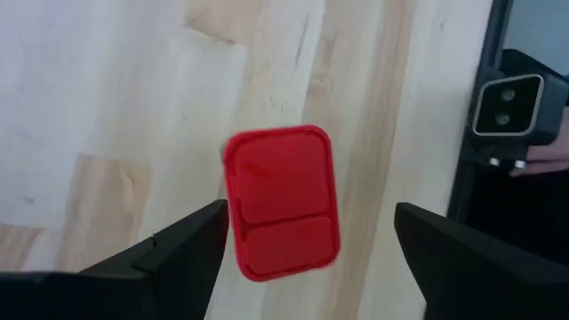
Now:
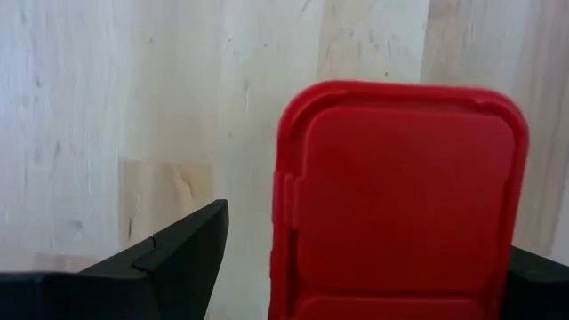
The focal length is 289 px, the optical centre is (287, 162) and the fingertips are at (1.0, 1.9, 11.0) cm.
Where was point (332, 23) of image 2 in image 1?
[247, 88]
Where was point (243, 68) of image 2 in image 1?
[184, 106]
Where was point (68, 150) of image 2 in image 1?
[35, 142]
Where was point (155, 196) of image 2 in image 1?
[102, 184]
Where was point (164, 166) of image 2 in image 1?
[114, 163]
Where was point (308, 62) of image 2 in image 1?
[229, 107]
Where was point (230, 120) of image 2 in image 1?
[170, 138]
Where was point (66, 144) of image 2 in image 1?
[33, 137]
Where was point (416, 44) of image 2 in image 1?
[298, 108]
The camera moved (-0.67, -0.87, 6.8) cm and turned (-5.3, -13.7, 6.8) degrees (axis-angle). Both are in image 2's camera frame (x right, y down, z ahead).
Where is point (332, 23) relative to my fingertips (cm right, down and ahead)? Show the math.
Same point in image 1: (247, 88)
Lens distortion: small
With the camera's turn undone = (247, 88) rotated by (5.3, 13.7, -6.8) degrees = (306, 61)
Disparity in y = 61 - 23 = 38 px
Pixels from centre = 61 - 162 = -101 px
Depth = (focal length · move down - pixels from centre · move ahead) / disparity = (289 · (-0.87) - (-101) · 6.8) / 38 = (-251.43 - (-686.8)) / 38 = 435.37 / 38 = 11.5 cm
Right of the camera = (x - centre x) · depth / focal length = (332 - 287) · 11.5 / 289 = 1.8 cm
Down from the camera = (y - centre y) · depth / focal length = (23 - 162) · 11.5 / 289 = -5.5 cm
From the fingertips = (right, down, depth) - fingertips = (1.8, -5.5, 11.5) - (1.0, 1.9, 11.0) = (0.8, -7.4, 0.5) cm
Between the fingers? no
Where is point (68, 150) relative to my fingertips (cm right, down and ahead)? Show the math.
Same point in image 1: (35, 142)
Lens distortion: small
With the camera's turn undone = (35, 142) rotated by (5.3, 13.7, -6.8) degrees = (134, 142)
Disparity in x = 134 - 68 = 66 px
Pixels from centre = 134 - 287 = -153 px
Depth = (focal length · move right - pixels from centre · move ahead) / disparity = (289 · (-0.67) - (-153) · 6.8) / 66 = (-193.63 - (-1040.4)) / 66 = 846.77 / 66 = 12.8 cm
Right of the camera = (x - centre x) · depth / focal length = (68 - 287) · 12.8 / 289 = -9.7 cm
Down from the camera = (y - centre y) · depth / focal length = (150 - 162) · 12.8 / 289 = -0.5 cm
From the fingertips = (right, down, depth) - fingertips = (-9.7, -0.5, 12.8) - (1.0, 1.9, 11.0) = (-10.7, -2.4, 1.8) cm
Between the fingers? no
